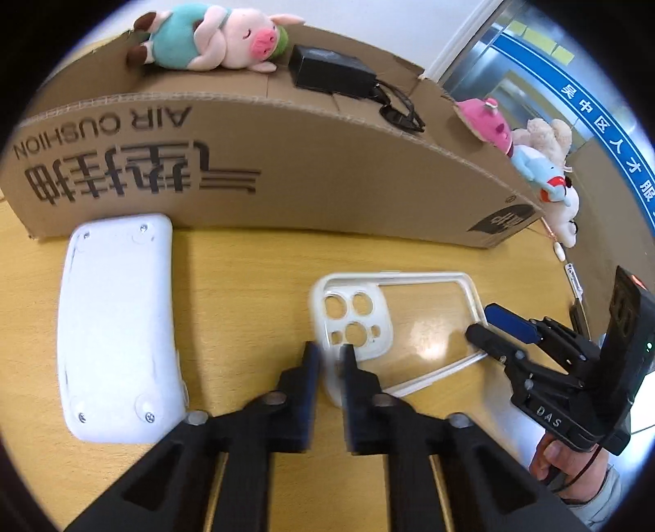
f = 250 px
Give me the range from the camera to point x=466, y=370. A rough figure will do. 163 mm.
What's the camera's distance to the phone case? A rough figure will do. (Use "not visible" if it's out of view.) 154 mm.
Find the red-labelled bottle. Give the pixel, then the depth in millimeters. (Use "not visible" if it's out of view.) not visible
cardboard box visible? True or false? True.
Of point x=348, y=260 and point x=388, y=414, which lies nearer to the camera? Point x=388, y=414.
